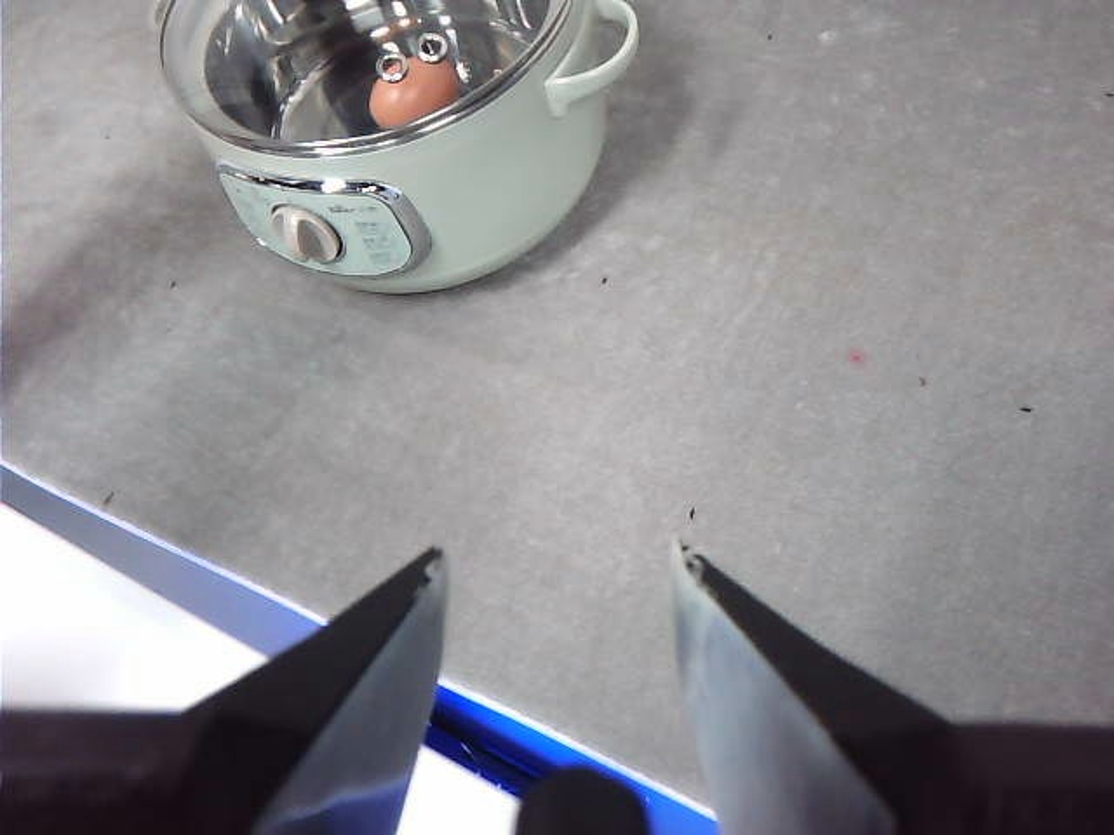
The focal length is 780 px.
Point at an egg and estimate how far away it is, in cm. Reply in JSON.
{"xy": [427, 87], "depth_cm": 47.9}
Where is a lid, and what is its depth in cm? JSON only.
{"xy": [284, 77], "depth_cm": 49.4}
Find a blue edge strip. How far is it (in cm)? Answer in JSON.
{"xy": [484, 740], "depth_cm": 39.4}
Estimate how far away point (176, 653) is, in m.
0.41
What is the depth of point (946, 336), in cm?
44.1
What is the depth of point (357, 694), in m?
0.09
